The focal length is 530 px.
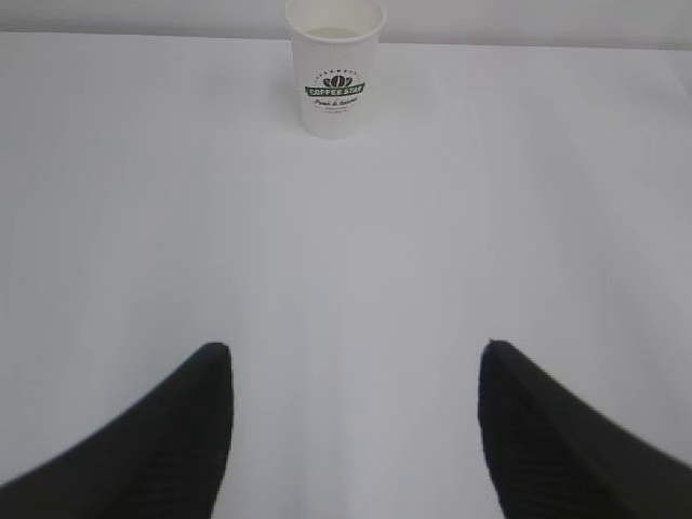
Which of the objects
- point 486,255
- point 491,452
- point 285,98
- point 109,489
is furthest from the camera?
point 285,98

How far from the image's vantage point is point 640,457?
0.073 meters

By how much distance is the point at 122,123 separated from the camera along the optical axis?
52.9cm

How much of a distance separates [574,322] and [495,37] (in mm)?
418

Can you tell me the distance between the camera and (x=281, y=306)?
0.410 meters

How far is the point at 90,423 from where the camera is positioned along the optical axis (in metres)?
0.345

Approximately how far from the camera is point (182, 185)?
48.3 cm

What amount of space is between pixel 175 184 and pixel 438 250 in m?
0.242

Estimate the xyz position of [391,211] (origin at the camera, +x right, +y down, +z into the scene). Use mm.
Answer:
(42, -28, 481)

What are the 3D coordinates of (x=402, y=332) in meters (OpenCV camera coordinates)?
(0.043, 0.069, 0.402)

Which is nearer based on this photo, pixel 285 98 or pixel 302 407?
pixel 302 407

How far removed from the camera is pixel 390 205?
485 millimetres

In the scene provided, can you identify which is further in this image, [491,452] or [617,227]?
[617,227]

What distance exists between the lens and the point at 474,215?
485 mm

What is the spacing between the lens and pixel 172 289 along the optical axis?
1.355 ft

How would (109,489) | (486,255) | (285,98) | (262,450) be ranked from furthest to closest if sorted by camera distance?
(285,98), (486,255), (262,450), (109,489)

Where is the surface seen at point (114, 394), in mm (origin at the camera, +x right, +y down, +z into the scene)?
(-155, 102, 358)

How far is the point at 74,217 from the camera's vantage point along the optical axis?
0.451 metres

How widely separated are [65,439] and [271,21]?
0.507m

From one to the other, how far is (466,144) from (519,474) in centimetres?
48.3

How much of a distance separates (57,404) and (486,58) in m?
0.568

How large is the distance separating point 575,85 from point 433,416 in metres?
0.448

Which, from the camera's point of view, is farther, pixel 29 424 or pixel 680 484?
pixel 29 424
